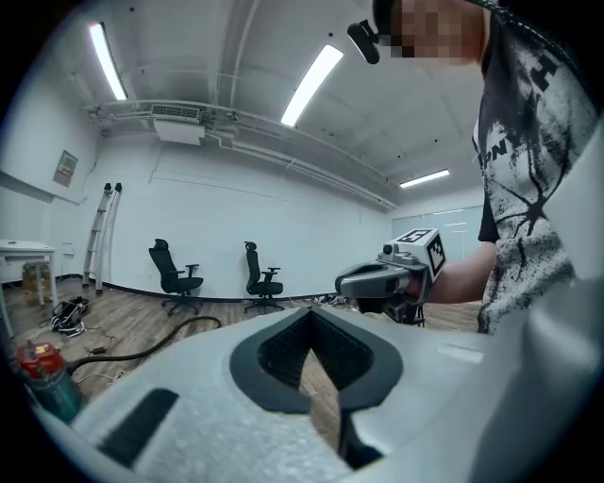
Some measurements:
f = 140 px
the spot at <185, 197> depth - 80 in
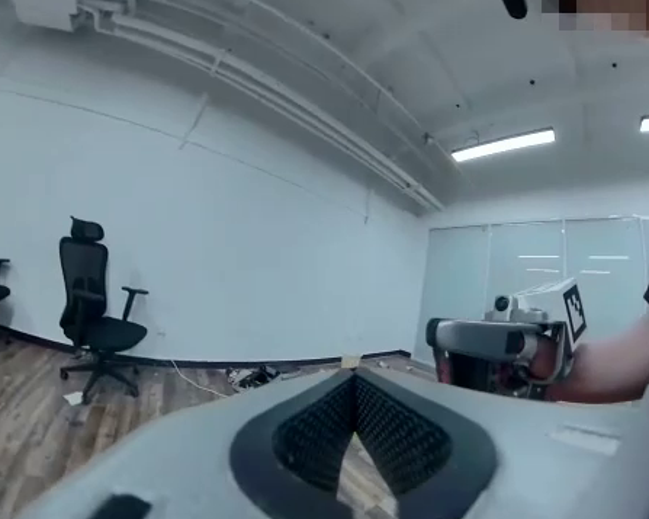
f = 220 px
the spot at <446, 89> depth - 81 in
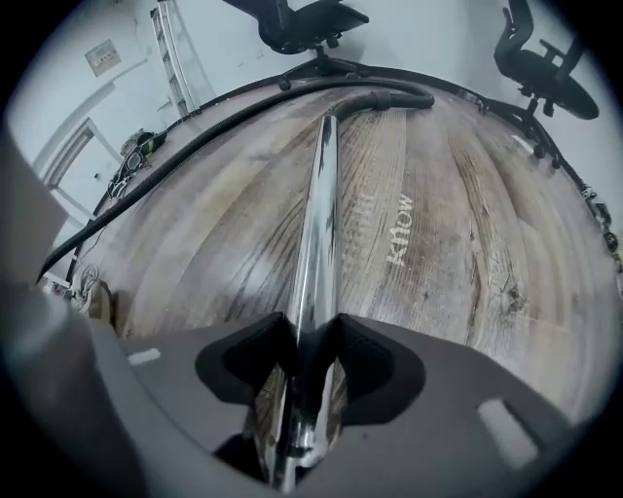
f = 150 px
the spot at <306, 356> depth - 3 in
